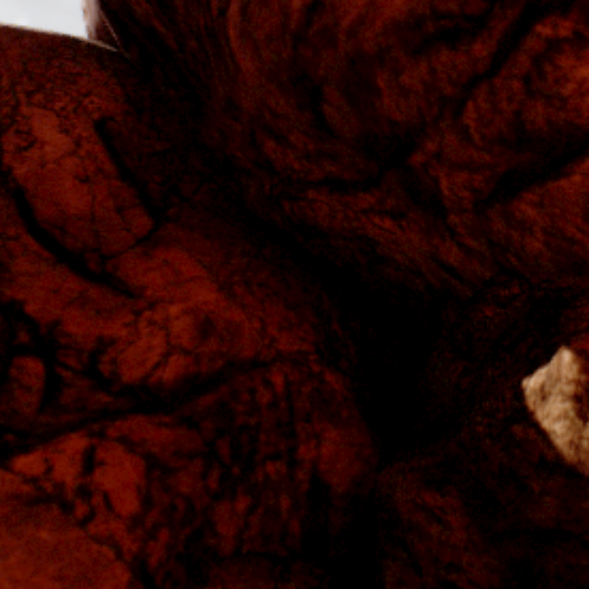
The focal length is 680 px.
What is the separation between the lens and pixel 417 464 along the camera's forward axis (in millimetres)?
8303

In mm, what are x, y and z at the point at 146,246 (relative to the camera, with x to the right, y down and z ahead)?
(-2037, -783, 10339)

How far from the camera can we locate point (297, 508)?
8774 mm

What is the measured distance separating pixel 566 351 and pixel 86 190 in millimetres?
7136

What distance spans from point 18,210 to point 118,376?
2702 mm

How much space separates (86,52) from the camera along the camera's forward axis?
11.7 metres

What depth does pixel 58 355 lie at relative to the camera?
8544 millimetres

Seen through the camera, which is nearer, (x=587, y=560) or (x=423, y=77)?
(x=587, y=560)

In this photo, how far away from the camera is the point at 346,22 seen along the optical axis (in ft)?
26.7

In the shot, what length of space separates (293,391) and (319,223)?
8.99 feet

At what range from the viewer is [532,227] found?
7969 mm

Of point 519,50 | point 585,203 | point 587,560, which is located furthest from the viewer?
point 585,203

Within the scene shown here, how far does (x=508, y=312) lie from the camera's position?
27.2 feet

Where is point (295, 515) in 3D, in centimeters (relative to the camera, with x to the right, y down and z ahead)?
(11, 243, 874)

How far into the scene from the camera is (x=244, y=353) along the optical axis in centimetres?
956

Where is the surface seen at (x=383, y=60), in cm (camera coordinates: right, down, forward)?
(107, -287, 796)

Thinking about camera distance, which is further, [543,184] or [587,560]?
[543,184]

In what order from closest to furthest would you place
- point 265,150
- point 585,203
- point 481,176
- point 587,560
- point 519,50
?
point 587,560, point 519,50, point 585,203, point 481,176, point 265,150

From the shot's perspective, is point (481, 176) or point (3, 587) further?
point (481, 176)

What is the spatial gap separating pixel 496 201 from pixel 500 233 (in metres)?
0.51

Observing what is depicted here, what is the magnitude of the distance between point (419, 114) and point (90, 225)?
4.99 m

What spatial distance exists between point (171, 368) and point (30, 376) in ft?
5.13

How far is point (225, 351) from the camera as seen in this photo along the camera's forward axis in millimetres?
9423
